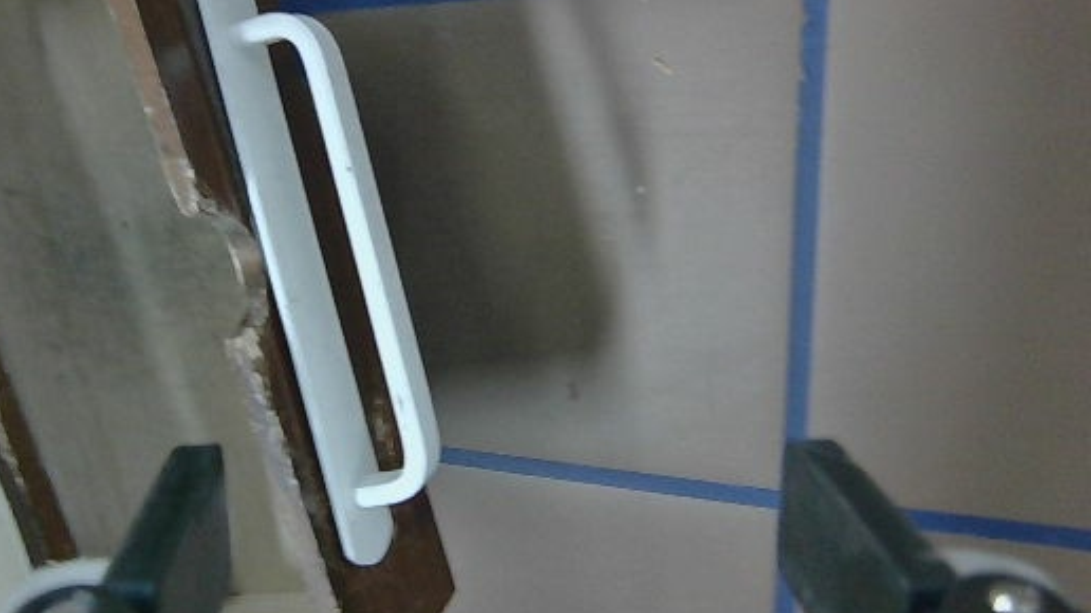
<question>How wide should I open the fingers to get around the smooth white bar handle @ (360,489)? Give it in cm.</question>
<answer>3.8 cm</answer>
<question>How long is the smooth white bar handle @ (360,489), measured along its longest visible side? Give it in cm.</question>
<answer>15.8 cm</answer>
<question>From the camera, how far is the smooth white bar handle @ (360,489)? Give it in cm.</question>
<answer>32.1 cm</answer>
